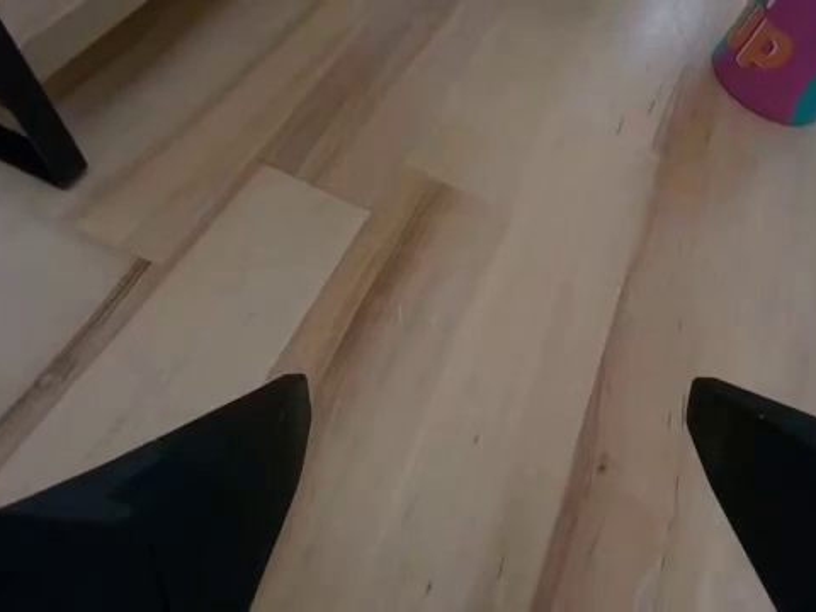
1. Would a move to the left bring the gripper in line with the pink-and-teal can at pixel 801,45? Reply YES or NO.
NO
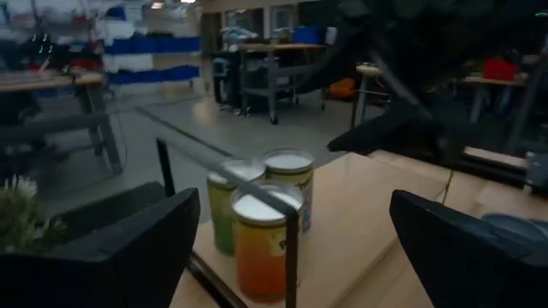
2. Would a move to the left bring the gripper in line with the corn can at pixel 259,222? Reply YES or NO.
YES
